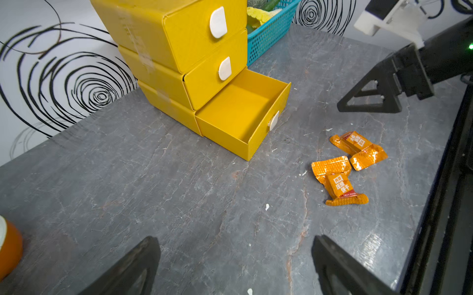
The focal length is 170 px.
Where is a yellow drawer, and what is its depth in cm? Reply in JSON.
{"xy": [191, 88], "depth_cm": 28.9}
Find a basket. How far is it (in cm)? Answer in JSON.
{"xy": [265, 36], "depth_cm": 49.9}
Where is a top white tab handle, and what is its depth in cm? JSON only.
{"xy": [219, 31], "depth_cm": 27.3}
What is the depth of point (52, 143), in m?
0.417
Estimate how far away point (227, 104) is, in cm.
43.5
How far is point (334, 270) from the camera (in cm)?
7.8
